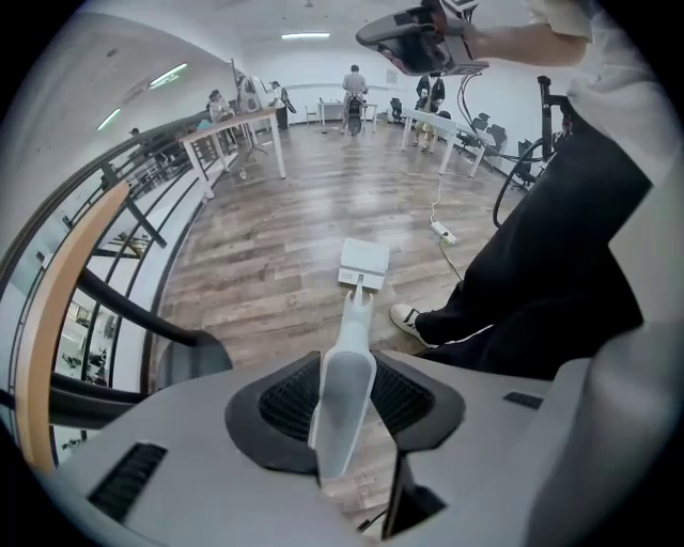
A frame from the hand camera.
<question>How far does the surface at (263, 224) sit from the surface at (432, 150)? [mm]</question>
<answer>It's about 3601mm.</answer>
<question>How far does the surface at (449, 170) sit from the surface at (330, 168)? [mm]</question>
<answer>It's about 1910mm.</answer>
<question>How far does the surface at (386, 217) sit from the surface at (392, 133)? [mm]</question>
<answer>It's about 4368mm.</answer>
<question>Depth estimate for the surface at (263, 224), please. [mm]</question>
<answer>Somewhere near 1166mm.</answer>
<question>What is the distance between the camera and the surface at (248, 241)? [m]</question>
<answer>It's about 1.056m away.</answer>
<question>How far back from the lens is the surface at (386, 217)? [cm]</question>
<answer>It's about 123.5cm away.</answer>
